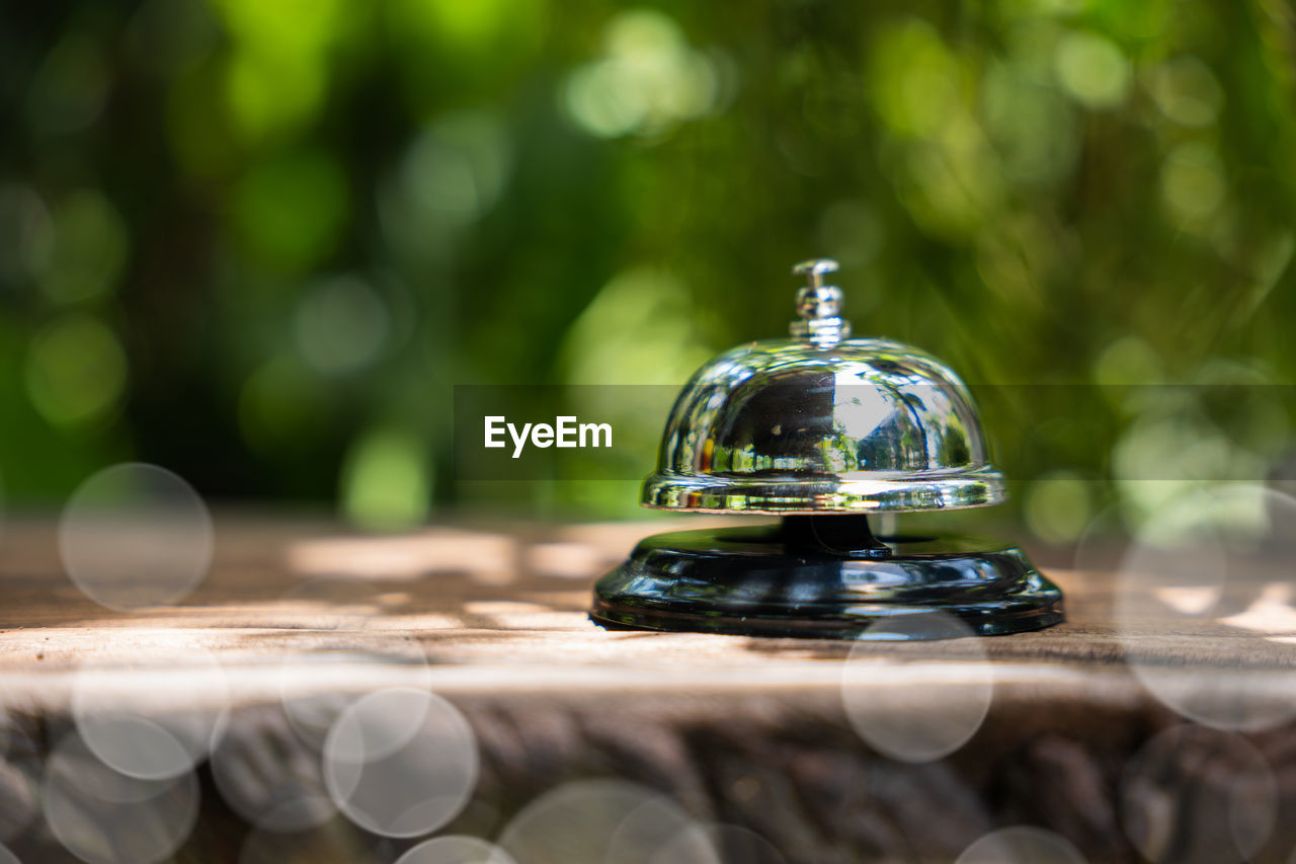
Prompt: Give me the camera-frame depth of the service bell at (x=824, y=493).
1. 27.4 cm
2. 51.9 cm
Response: 1.

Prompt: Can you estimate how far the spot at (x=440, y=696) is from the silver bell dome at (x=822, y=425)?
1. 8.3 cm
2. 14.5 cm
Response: 1.

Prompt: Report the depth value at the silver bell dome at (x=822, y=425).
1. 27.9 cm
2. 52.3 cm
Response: 1.

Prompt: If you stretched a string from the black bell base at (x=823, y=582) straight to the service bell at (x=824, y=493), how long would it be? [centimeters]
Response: 1.6 cm

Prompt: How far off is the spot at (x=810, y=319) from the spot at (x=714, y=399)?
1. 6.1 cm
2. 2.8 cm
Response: 2.

